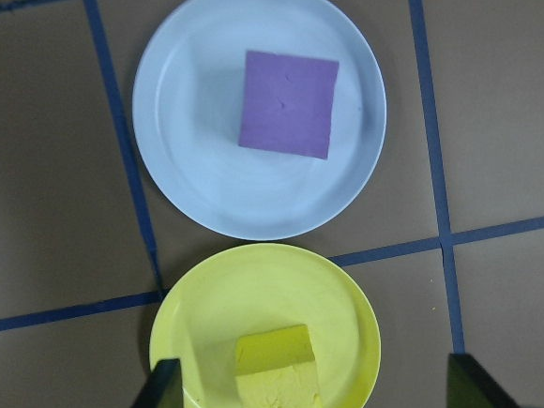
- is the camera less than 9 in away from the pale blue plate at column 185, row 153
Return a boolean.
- false
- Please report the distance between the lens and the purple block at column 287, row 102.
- Close to 11.7 in.
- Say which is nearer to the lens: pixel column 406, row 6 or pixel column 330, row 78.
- The nearer one is pixel column 330, row 78.
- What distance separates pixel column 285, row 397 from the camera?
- Looks like 12.6 in.
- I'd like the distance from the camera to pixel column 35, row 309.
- It's roughly 14.7 in from the lens.
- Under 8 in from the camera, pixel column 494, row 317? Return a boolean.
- false
